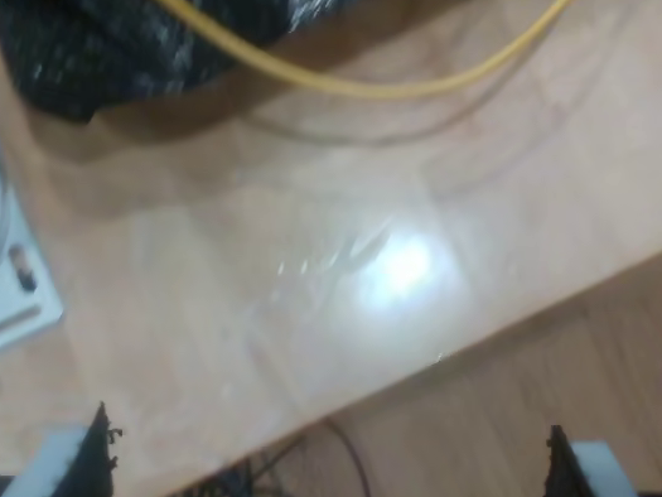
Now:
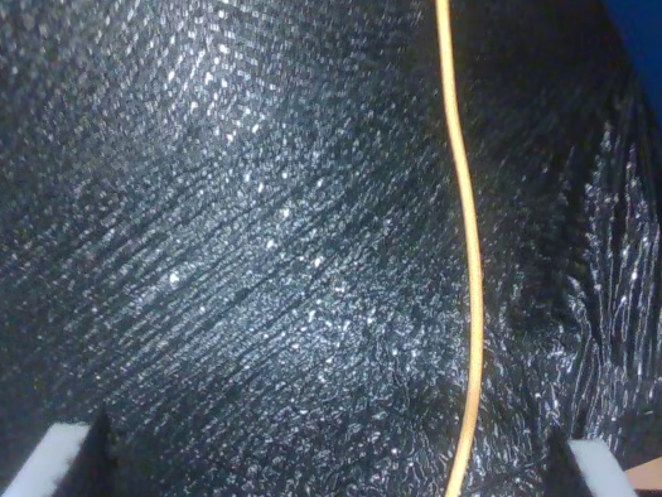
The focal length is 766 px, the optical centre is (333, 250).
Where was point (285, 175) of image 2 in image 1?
out of view
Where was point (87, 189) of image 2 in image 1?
out of view
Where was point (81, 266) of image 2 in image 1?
out of view
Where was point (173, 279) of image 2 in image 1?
out of view
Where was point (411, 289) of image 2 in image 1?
out of view
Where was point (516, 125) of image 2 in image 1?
out of view
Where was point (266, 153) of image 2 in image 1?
out of view
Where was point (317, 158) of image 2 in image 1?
out of view
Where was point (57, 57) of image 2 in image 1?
out of view
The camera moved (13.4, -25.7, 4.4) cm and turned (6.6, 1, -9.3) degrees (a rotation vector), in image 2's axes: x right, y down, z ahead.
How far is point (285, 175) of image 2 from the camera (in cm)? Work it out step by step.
Same point in image 1: out of view, so can't triangulate
Depth: about 41.4 cm
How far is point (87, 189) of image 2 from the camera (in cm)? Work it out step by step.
Same point in image 1: out of view, so can't triangulate
Depth: about 40.5 cm
